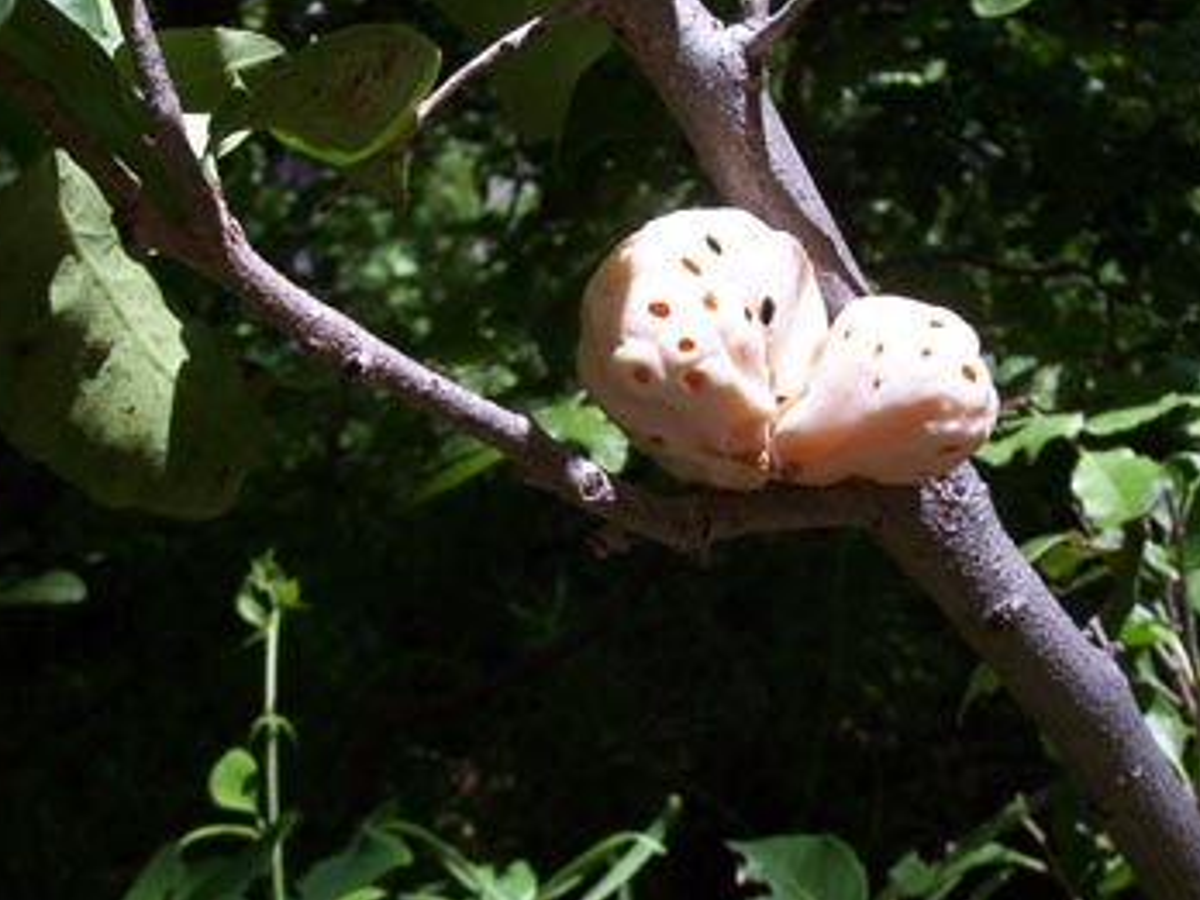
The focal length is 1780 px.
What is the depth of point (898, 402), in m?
0.210
